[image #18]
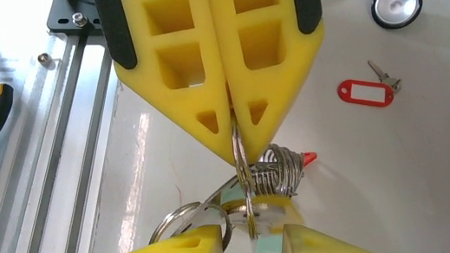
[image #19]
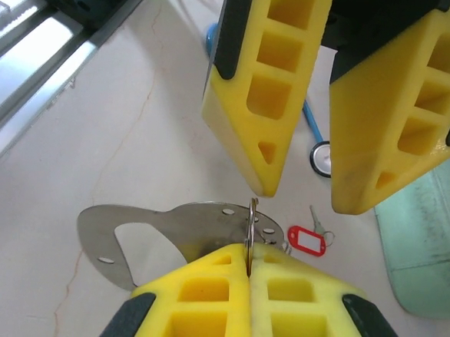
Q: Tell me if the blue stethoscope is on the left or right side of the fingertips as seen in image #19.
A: right
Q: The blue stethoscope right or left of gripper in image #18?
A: right
